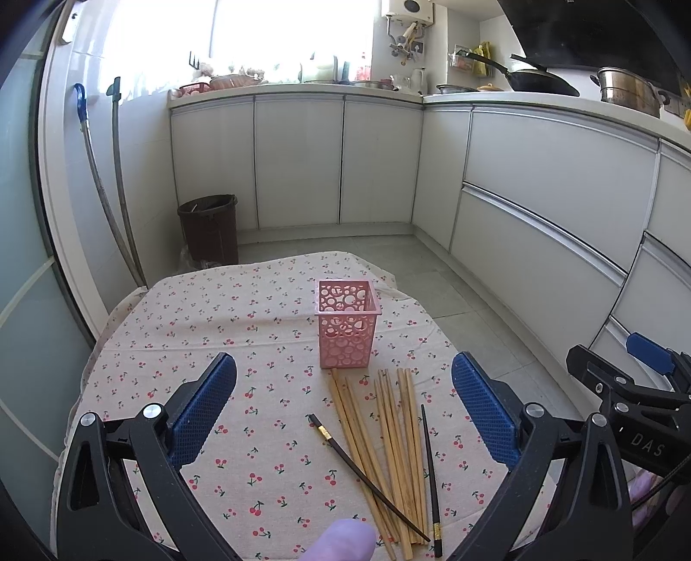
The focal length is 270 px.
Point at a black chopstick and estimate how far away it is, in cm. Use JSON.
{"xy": [329, 439], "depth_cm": 26.2}
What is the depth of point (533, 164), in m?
0.585
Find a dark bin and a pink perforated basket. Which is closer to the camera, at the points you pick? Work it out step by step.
Dark bin: pixel (207, 219), depth ≈ 88.1 cm
Pink perforated basket: pixel (346, 338), depth ≈ 32.9 cm
Comparison: 32.9 < 88.1
Closer to the camera: pink perforated basket
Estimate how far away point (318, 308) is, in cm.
30.9
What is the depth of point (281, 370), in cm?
35.0
